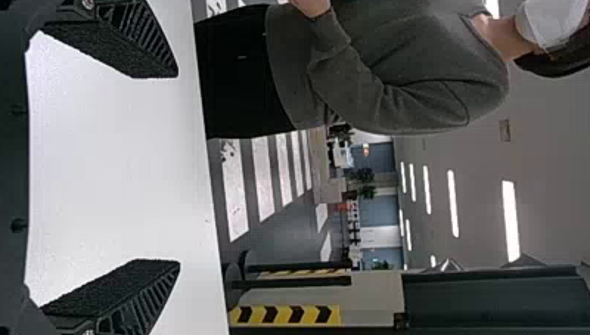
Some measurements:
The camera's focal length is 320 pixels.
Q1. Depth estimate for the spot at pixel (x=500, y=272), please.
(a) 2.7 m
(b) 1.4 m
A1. b

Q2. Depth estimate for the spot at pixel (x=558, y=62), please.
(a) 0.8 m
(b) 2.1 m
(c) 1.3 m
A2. a

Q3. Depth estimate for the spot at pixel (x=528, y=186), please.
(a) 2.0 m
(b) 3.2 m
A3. b

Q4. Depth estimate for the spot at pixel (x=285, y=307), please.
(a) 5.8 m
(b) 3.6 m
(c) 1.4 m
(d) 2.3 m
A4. d

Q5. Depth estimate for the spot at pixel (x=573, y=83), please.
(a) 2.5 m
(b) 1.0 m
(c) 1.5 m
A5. a

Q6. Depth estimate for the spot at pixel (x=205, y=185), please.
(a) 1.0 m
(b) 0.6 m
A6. b

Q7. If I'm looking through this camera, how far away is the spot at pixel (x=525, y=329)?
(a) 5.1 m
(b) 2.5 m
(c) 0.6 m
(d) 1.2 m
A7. d

